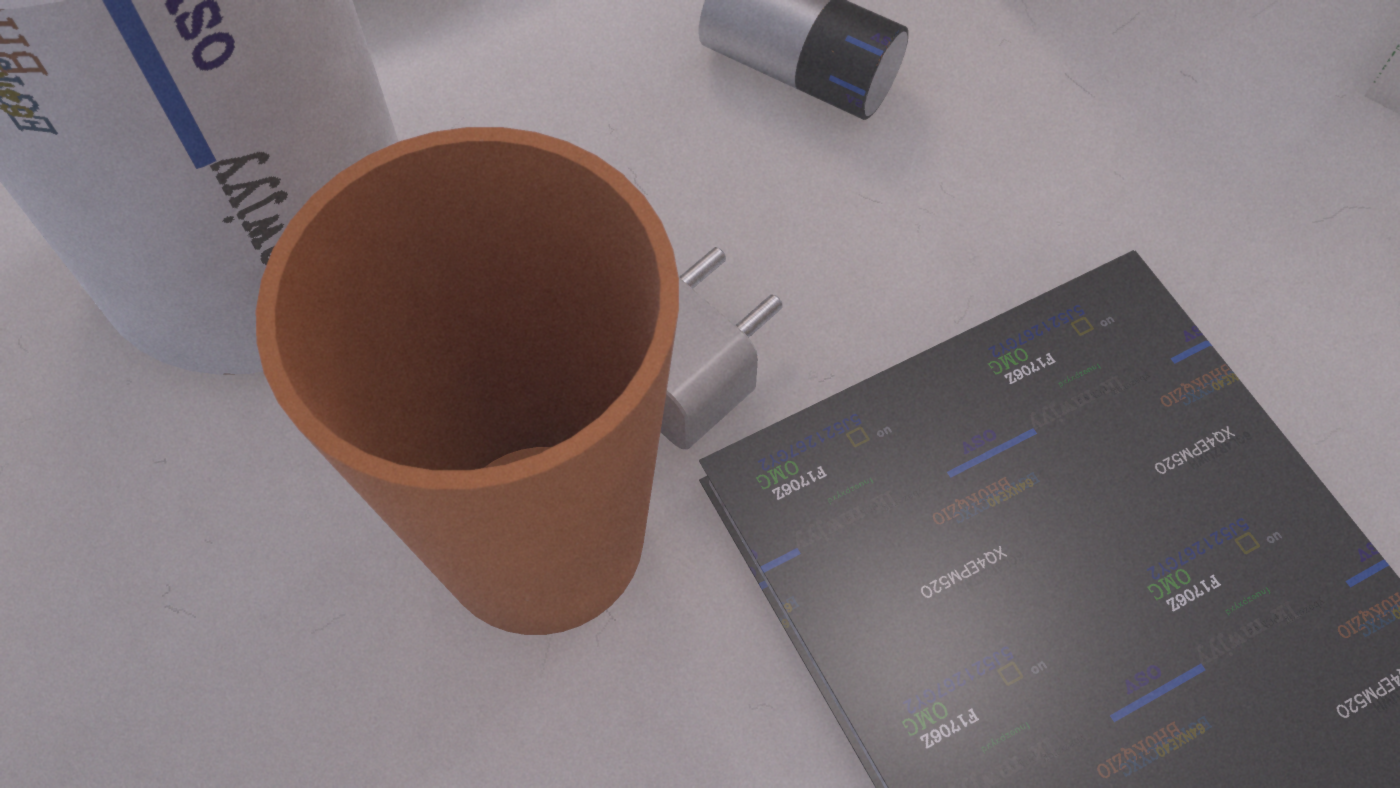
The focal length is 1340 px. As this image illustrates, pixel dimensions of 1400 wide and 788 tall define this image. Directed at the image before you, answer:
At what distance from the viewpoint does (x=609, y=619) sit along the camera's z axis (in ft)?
0.979

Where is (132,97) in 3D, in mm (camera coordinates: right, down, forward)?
(-99, -52, 234)

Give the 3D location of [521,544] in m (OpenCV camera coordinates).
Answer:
(-0.030, 0.026, 0.229)

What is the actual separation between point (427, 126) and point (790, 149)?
0.321 ft

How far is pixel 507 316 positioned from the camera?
10.63 inches

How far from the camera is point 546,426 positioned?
0.306m

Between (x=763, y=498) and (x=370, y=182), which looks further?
(x=763, y=498)

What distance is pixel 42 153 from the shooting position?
24.5 centimetres

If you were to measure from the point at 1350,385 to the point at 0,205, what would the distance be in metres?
0.344

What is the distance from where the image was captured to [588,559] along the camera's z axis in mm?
254

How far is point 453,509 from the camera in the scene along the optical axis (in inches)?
8.19

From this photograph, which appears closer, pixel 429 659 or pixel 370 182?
pixel 370 182

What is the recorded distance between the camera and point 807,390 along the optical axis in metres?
0.324

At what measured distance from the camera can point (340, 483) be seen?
0.314 m

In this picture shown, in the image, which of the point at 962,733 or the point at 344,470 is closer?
the point at 344,470

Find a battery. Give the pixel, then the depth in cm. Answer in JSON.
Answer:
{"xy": [811, 46], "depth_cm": 34.5}

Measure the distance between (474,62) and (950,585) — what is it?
0.639 feet

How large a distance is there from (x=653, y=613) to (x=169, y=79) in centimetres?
14.7
